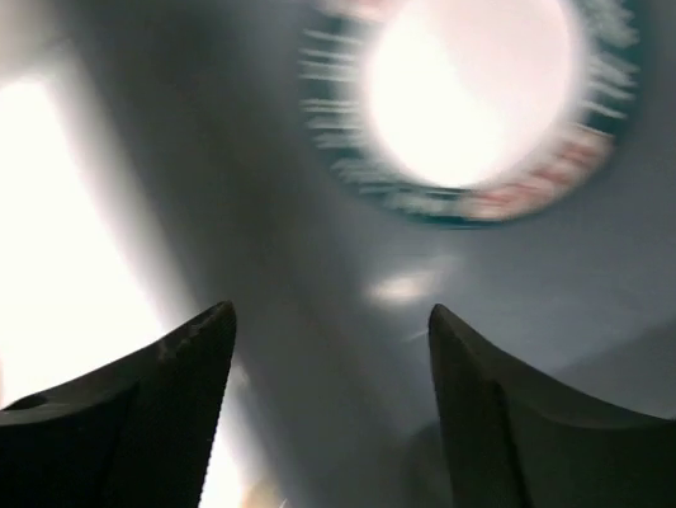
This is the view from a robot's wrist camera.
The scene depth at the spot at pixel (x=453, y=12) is 13 inches.
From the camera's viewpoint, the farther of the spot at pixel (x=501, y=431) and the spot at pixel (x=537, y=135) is the spot at pixel (x=537, y=135).
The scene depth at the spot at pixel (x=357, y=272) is 14 inches.
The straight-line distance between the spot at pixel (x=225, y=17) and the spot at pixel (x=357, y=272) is 9 inches.
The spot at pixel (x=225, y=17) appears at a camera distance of 15 inches.
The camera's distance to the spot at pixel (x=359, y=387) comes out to 14 inches.
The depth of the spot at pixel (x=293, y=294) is 13 inches.
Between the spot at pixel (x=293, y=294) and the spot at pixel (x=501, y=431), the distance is 10 inches.
